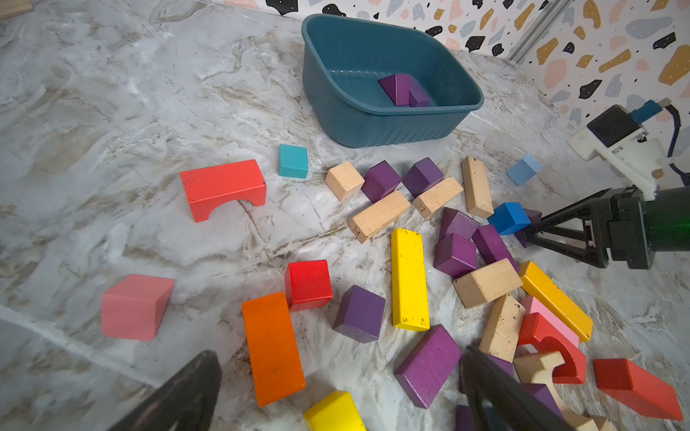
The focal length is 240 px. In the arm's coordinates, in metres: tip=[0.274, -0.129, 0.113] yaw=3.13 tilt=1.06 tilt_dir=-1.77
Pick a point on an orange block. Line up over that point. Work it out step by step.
Orange block: pixel (274, 355)
Going straight down, the gripper lands at: (307, 368)
Offset right in the picture ≈ -0.021 m
Offset up in the picture ≈ 0.007 m
Picture right, in the arm's axes = (cos(yaw), sin(yaw)) = (cos(3.13), sin(3.13)) = (-1.000, 0.012)
Picture up, in the arm's axes = (-sin(yaw), cos(yaw)) = (-0.012, -1.000)
Move = offset right * picture right + offset up * picture up = -0.021 * (-1.000, 0.012) + 0.007 * (-0.012, -1.000) = (0.021, -0.007) m
Target = tip + move = (0.274, -0.129) + (0.021, -0.007) = (0.295, -0.136) m
Distance to move = sqrt(0.021^2 + (-0.007)^2) = 0.022 m
Lined up already (within 0.02 m)? 0.022 >= 0.02, so no
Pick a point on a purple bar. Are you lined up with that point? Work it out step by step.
Purple bar: pixel (422, 373)
Going straight down, the gripper lands at: (307, 368)
Offset right in the picture ≈ 0.094 m
Offset up in the picture ≈ -0.002 m
Picture right, in the arm's axes = (cos(yaw), sin(yaw)) = (cos(3.13), sin(3.13)) = (-1.000, 0.012)
Picture up, in the arm's axes = (-sin(yaw), cos(yaw)) = (-0.012, -1.000)
Move = offset right * picture right + offset up * picture up = 0.094 * (-1.000, 0.012) + (-0.002) * (-0.012, -1.000) = (-0.094, 0.003) m
Target = tip + move = (0.274, -0.129) + (-0.094, 0.003) = (0.180, -0.126) m
Distance to move = sqrt((-0.094)^2 + 0.003^2) = 0.094 m
Lined up (within 0.02 m)? 0.094 >= 0.02, so no
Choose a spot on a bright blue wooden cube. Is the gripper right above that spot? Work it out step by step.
Bright blue wooden cube: pixel (293, 154)
Going straight down, the gripper lands at: (307, 368)
Offset right in the picture ≈ -0.026 m
Offset up in the picture ≈ 0.175 m
Picture right, in the arm's axes = (cos(yaw), sin(yaw)) = (cos(3.13), sin(3.13)) = (-1.000, 0.012)
Picture up, in the arm's axes = (-sin(yaw), cos(yaw)) = (-0.012, -1.000)
Move = offset right * picture right + offset up * picture up = -0.026 * (-1.000, 0.012) + 0.175 * (-0.012, -1.000) = (0.024, -0.175) m
Target = tip + move = (0.274, -0.129) + (0.024, -0.175) = (0.298, -0.304) m
Distance to move = sqrt(0.024^2 + (-0.175)^2) = 0.177 m
Lined up (within 0.02 m)? 0.177 >= 0.02, so no
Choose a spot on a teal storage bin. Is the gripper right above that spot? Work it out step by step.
Teal storage bin: pixel (355, 51)
Going straight down, the gripper lands at: (307, 368)
Offset right in the picture ≈ 0.042 m
Offset up in the picture ≈ 0.375 m
Picture right, in the arm's axes = (cos(yaw), sin(yaw)) = (cos(3.13), sin(3.13)) = (-1.000, 0.012)
Picture up, in the arm's axes = (-sin(yaw), cos(yaw)) = (-0.012, -1.000)
Move = offset right * picture right + offset up * picture up = 0.042 * (-1.000, 0.012) + 0.375 * (-0.012, -1.000) = (-0.046, -0.374) m
Target = tip + move = (0.274, -0.129) + (-0.046, -0.374) = (0.228, -0.503) m
Distance to move = sqrt((-0.046)^2 + (-0.374)^2) = 0.377 m
Lined up (within 0.02 m)? 0.377 >= 0.02, so no
